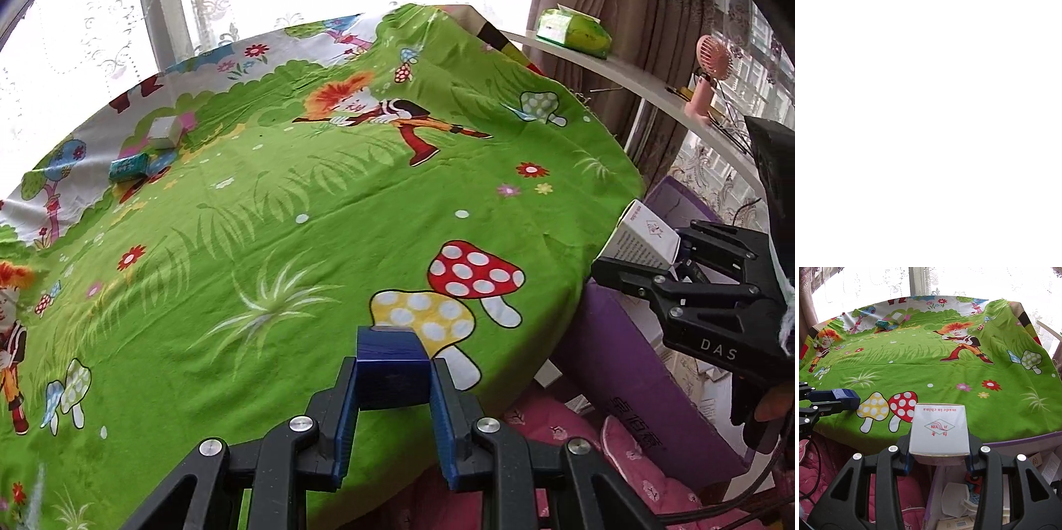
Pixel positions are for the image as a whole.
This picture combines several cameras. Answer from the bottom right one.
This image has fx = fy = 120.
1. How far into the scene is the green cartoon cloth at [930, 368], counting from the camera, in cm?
24
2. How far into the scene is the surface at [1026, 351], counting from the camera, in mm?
216
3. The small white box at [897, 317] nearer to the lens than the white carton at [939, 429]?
No
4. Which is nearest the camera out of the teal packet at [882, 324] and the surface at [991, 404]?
surface at [991, 404]
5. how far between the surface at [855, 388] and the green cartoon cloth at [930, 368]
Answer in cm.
16
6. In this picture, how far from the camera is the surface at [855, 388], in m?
0.22
